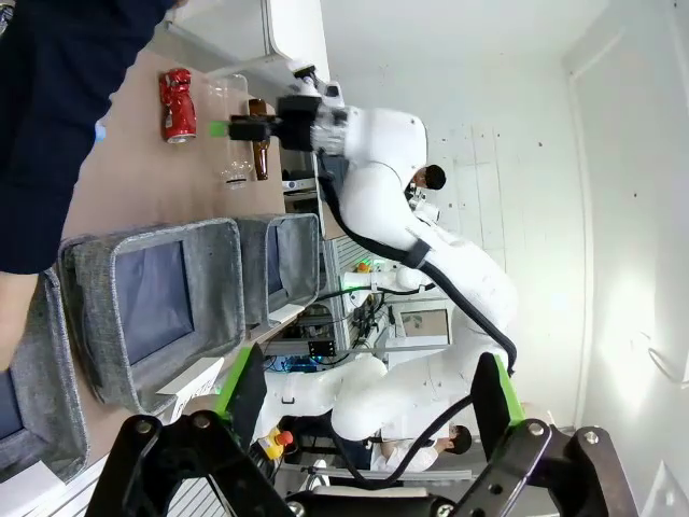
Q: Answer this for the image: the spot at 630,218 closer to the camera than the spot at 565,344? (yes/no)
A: yes
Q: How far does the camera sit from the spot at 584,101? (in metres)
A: 2.38
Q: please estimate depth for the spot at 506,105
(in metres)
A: 2.72
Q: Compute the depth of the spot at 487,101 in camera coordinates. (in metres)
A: 2.77
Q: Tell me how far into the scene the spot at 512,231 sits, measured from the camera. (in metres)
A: 2.90
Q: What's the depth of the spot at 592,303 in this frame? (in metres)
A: 2.75
